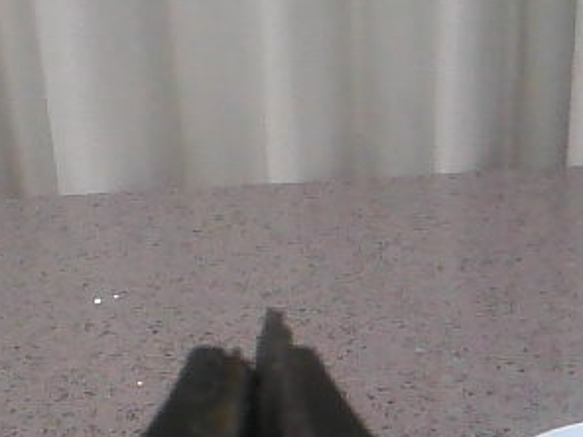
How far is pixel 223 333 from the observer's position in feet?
1.853

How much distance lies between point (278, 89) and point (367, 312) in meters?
0.230

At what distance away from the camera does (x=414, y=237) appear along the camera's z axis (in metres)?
0.668

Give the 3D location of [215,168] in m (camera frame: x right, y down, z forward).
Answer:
(-0.062, -0.041, 0.786)

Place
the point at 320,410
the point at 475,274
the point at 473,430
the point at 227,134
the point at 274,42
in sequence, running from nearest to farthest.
the point at 320,410 < the point at 473,430 < the point at 475,274 < the point at 274,42 < the point at 227,134

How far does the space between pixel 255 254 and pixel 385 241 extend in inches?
3.53

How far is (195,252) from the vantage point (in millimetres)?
664

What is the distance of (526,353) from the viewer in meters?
0.529

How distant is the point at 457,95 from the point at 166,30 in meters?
0.231

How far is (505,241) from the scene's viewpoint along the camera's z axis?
2.154 ft

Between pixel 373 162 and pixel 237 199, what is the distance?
123 millimetres

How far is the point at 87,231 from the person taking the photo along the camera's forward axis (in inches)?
27.88

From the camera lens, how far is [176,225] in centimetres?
71.0

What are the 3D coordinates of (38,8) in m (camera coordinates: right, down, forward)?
(-0.190, -0.158, 0.718)

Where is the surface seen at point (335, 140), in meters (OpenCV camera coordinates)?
(0.036, -0.063, 0.776)

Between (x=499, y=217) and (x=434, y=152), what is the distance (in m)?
0.104

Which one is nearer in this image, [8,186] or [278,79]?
[278,79]

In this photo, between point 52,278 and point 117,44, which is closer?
point 52,278

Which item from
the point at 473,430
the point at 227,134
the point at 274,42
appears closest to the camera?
the point at 473,430

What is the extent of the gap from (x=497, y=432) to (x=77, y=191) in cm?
42.6

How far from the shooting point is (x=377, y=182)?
0.764 metres

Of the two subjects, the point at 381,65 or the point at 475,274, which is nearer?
the point at 475,274

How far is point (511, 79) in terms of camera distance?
760 millimetres
